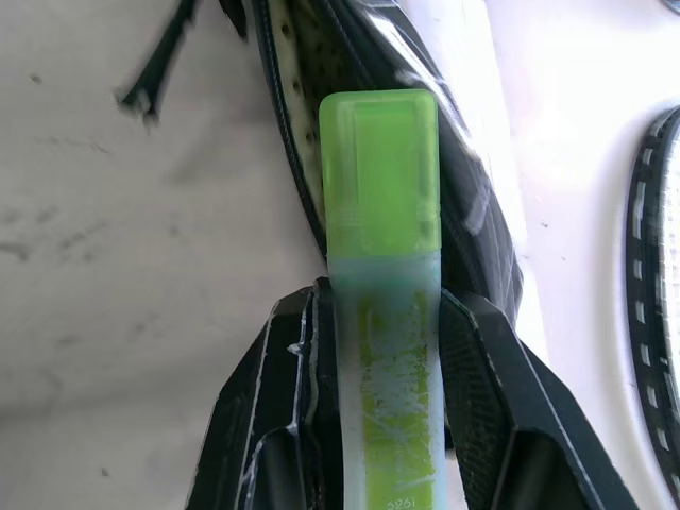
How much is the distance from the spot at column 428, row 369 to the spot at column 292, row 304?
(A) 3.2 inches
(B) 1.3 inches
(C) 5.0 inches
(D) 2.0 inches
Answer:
B
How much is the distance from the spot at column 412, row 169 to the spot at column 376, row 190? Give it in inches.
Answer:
0.3 inches
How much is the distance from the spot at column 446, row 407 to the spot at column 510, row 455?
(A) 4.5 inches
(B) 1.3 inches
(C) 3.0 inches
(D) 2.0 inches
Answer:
B
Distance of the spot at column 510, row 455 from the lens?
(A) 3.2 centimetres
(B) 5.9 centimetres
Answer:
B
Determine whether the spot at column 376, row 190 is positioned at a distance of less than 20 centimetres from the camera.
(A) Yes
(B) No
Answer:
A
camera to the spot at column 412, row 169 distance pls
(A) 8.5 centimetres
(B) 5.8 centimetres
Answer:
A
